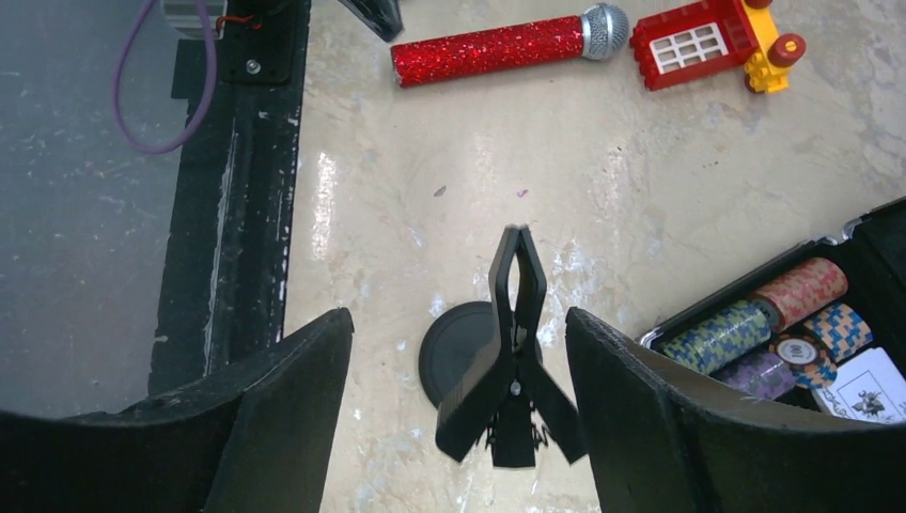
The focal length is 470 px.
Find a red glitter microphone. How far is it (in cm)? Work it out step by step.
Position in the image: (590, 36)
Endpoints: (396, 73), (628, 26)
Span in pixels = sqrt((628 - 396)^2 + (73 - 26)^2) = 237 px
True span: about 22.6 cm
Distance = focal length * true span / span in pixels = 470 * 22.6 / 237 = 44.8 cm
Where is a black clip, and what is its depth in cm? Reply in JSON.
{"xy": [508, 389], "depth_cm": 14.8}
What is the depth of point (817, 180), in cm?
45.6
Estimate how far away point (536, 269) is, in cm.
14.4
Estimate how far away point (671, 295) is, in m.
0.432
